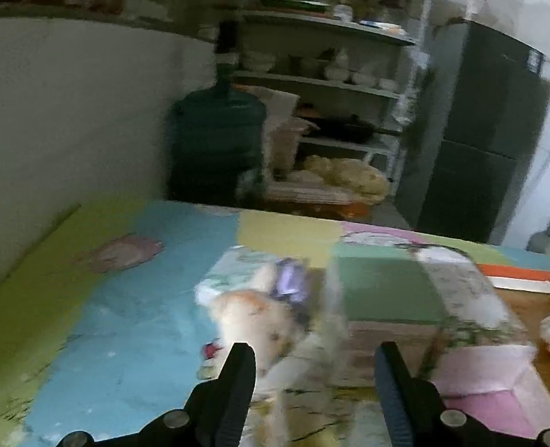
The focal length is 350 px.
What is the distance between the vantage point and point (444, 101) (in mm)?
1722

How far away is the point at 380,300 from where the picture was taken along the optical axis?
209 millimetres

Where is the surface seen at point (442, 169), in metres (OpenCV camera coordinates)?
(0.941, -0.328, 1.819)

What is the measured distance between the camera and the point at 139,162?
2.377 feet

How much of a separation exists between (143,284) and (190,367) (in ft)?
0.361

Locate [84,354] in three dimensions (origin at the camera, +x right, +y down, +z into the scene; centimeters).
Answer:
(-14.6, 9.2, 22.2)

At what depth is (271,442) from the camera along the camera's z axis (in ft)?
0.492

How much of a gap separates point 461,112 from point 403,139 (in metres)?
0.544

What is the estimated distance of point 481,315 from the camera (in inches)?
8.26

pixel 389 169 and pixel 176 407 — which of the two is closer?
pixel 176 407

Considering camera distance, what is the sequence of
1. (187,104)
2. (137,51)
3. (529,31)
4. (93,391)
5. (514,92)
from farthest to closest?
(529,31), (514,92), (187,104), (137,51), (93,391)

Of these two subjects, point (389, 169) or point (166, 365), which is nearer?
point (166, 365)

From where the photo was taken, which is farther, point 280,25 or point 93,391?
point 280,25

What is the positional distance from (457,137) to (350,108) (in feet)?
2.258

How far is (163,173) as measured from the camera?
36.00 inches

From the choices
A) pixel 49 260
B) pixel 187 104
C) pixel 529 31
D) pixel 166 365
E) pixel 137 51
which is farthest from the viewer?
pixel 529 31

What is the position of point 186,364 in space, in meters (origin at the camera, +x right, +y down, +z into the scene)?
(-0.065, 0.098, 0.229)

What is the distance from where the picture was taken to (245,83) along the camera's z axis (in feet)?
6.203

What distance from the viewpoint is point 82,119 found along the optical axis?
451 mm

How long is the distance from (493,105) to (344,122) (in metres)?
0.887

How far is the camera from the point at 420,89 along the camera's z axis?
2.051 metres

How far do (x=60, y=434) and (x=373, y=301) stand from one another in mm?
221

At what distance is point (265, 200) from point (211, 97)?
34.0 centimetres
